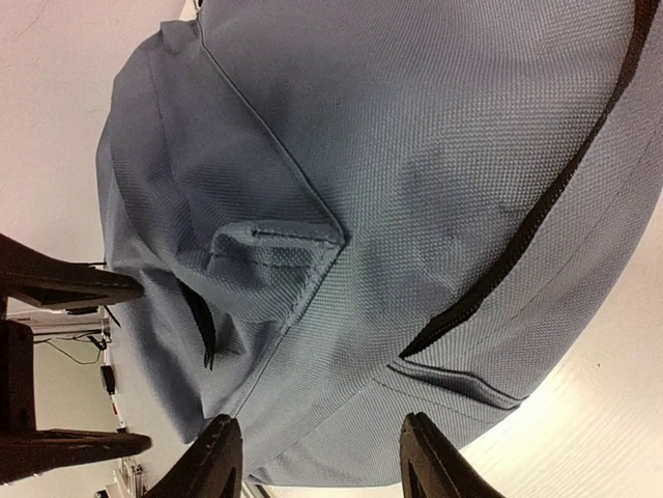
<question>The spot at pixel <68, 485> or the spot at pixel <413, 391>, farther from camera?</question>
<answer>spot at pixel <68, 485></answer>
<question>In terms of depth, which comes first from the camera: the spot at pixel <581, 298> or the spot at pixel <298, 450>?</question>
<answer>spot at pixel <581, 298></answer>
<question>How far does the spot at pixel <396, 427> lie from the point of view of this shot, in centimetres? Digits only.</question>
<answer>13.1</answer>
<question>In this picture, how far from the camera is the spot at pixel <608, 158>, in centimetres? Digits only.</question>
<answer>6.3</answer>
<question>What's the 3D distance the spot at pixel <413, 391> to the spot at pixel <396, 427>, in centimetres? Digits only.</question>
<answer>2.6</answer>
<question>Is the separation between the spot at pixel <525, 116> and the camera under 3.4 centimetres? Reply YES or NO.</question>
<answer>NO.</answer>
